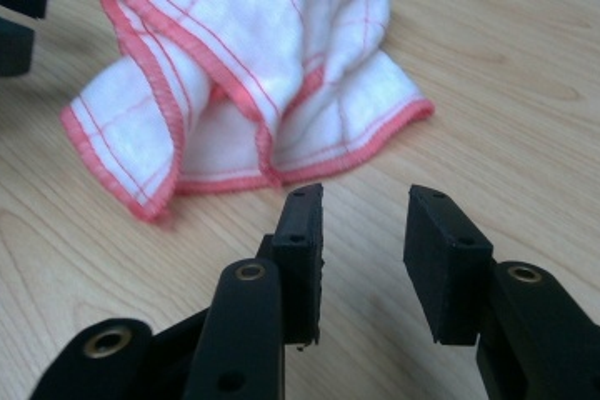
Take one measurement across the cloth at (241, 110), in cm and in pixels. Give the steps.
Actual size: about 15.8 cm
Edge pixels: (64, 110), (432, 110)
Apparent size = 432 - 64 = 368 px
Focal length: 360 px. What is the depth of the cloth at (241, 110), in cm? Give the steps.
Distance = focal length * actual size / apparent size = 360 * 15.8 / 368 = 15.5 cm
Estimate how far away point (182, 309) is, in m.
0.128
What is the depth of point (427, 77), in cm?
19.1
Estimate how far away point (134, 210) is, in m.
0.138
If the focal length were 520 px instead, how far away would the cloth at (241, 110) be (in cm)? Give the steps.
Distance = focal length * actual size / apparent size = 520 * 15.8 / 368 = 22.3 cm
